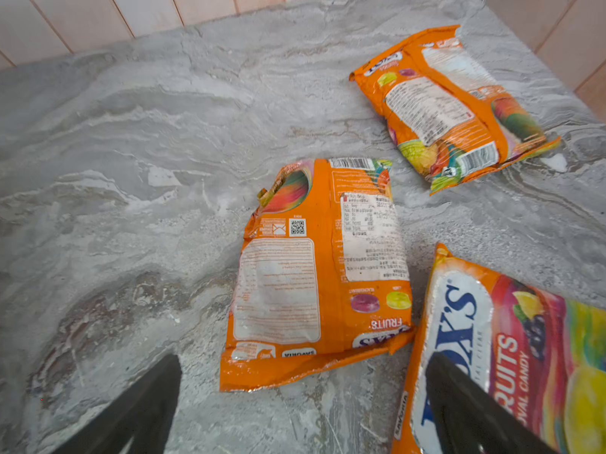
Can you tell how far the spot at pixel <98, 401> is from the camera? around 17.2 cm
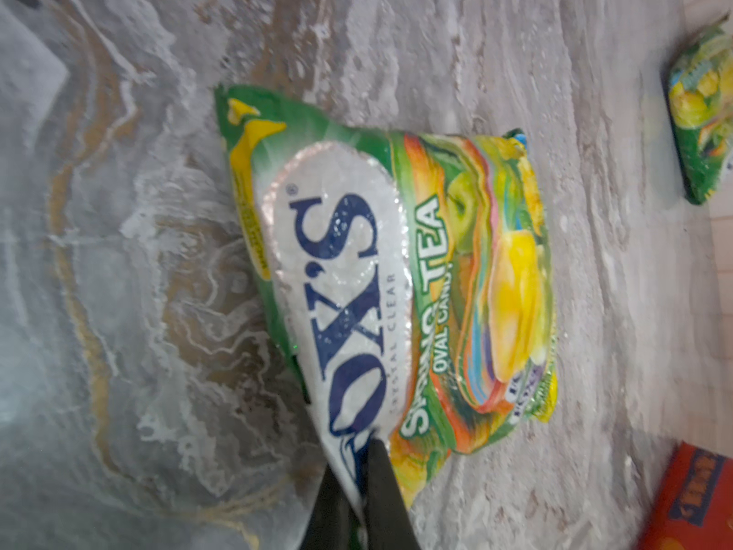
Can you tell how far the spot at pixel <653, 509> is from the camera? around 30.1 cm
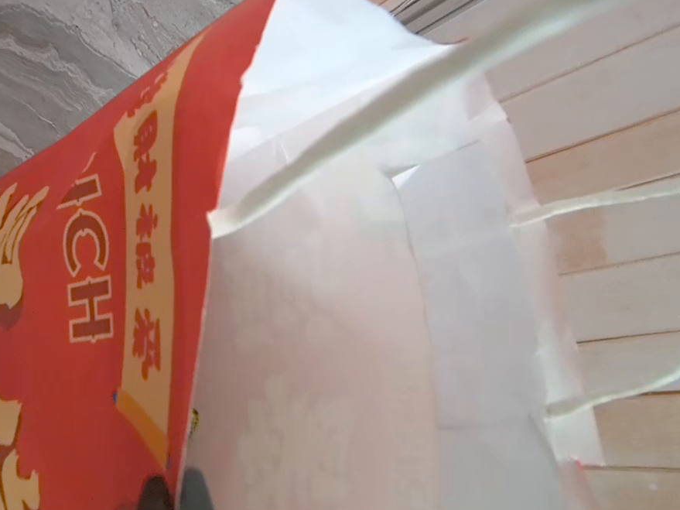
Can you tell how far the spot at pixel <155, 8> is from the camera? around 45.1 cm
